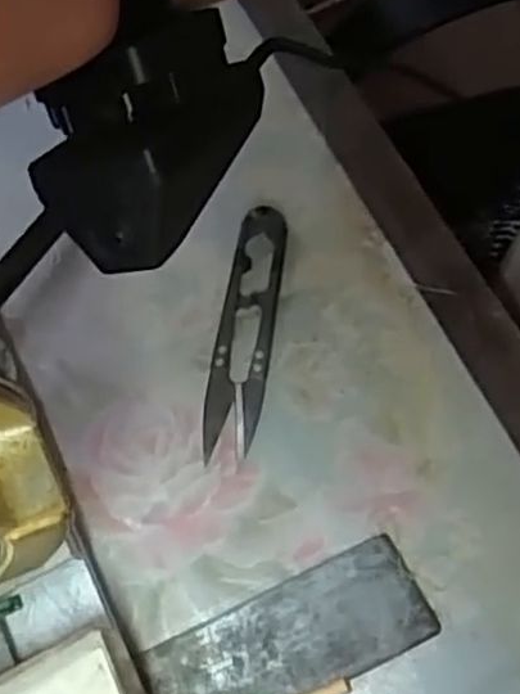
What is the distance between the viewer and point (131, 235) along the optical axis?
19.1cm

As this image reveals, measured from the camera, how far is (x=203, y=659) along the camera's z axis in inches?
11.72

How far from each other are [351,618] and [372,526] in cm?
3.4

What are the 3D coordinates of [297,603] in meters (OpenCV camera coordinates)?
(0.013, 0.090, 0.302)

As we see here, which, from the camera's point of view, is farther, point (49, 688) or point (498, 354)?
point (498, 354)

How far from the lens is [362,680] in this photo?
29.5 centimetres

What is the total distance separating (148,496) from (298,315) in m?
0.091

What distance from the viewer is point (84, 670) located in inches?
10.91

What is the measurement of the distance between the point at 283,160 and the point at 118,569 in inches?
7.03

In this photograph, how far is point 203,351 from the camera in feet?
1.103

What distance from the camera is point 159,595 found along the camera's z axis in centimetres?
31.0

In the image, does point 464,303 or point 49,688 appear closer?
point 49,688

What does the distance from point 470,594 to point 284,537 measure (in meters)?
0.068

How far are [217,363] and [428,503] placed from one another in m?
0.094

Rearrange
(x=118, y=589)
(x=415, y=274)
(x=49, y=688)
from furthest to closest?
(x=415, y=274) > (x=118, y=589) > (x=49, y=688)

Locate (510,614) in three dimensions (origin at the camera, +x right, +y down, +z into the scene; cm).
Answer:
(8.7, 9.3, 30.0)

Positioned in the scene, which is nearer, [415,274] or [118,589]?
[118,589]

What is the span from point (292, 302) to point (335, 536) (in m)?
0.092

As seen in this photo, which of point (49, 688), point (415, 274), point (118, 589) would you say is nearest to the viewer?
point (49, 688)

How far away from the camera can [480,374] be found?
0.330 metres

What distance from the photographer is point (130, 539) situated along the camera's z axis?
1.033 feet

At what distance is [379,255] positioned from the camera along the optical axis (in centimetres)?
34.7

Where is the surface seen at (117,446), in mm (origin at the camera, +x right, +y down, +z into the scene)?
(-54, 38, 326)
